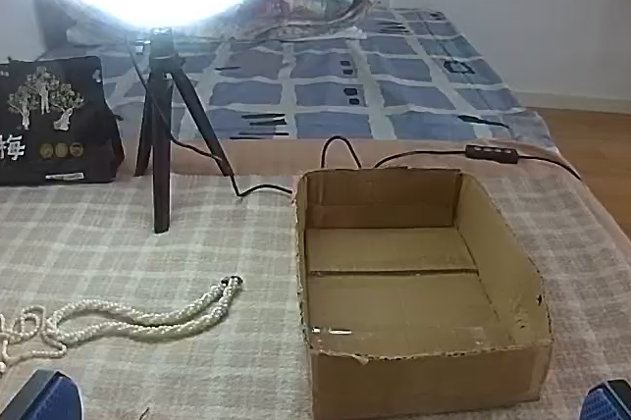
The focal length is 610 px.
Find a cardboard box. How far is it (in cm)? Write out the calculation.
Position in the image: (420, 298)
Edge pixels: (299, 297), (541, 278)
Size in the image = sqrt((541 - 299)^2 + (297 - 278)^2) = 243 px
Physical size ≈ 19.5 cm
Depth = focal length * physical size / size in the image = 610 * 19.5 / 243 = 49.0 cm
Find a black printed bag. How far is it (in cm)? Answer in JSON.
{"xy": [6, 122], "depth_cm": 63.9}
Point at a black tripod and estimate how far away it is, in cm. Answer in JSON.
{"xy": [164, 64], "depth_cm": 59.2}
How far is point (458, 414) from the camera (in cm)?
38.9
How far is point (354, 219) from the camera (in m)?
0.591
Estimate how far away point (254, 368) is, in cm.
42.6
